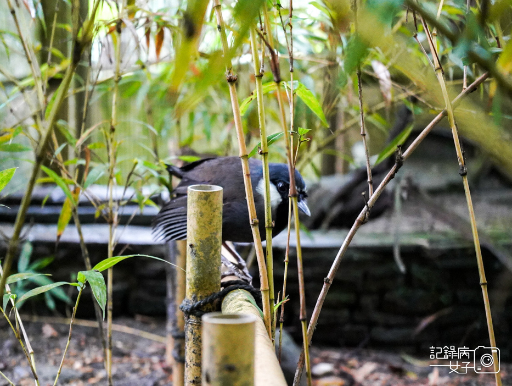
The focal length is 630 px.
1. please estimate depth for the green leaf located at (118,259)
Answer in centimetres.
Somewhere near 75 cm.
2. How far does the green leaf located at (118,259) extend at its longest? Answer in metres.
Looks like 0.11 m.
